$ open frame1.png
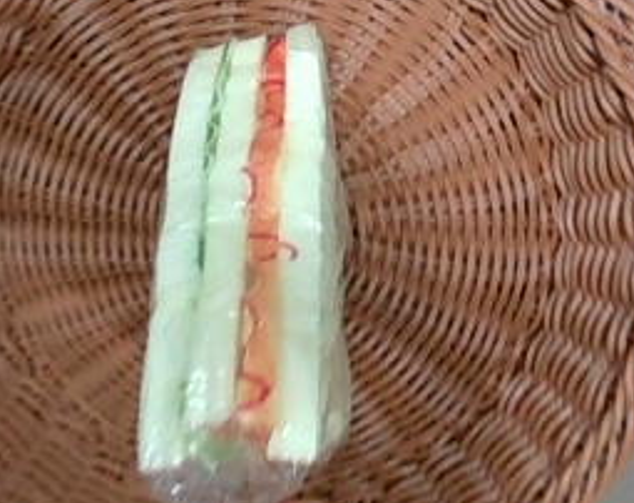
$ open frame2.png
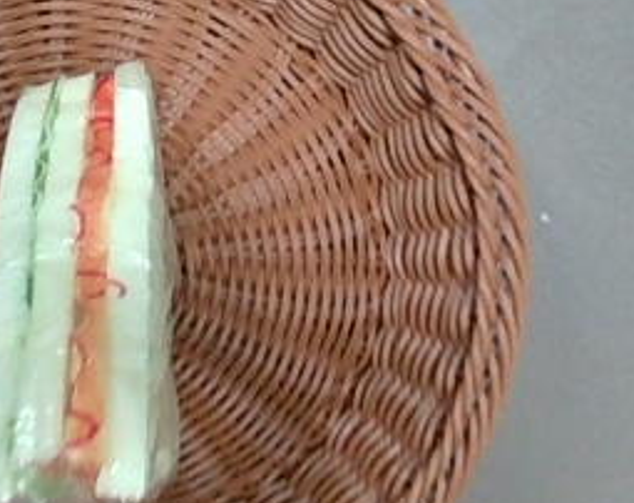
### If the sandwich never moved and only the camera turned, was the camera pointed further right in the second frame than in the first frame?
yes

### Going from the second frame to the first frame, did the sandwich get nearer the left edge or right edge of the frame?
right edge

